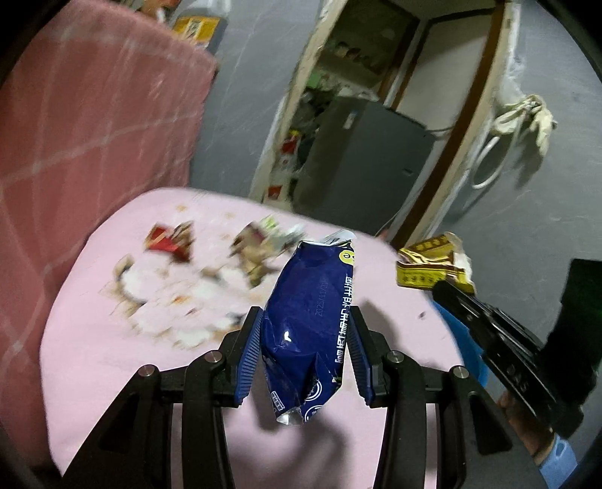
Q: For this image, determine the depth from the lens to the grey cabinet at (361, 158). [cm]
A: About 103.9 cm.
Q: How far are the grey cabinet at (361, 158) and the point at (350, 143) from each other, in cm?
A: About 9.9 cm.
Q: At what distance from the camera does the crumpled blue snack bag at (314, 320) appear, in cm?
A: The depth is 11.3 cm.
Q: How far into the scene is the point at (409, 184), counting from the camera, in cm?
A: Depth: 118.2 cm.
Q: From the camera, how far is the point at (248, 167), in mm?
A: Somewhere near 662 mm.
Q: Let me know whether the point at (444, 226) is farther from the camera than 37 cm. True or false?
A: True
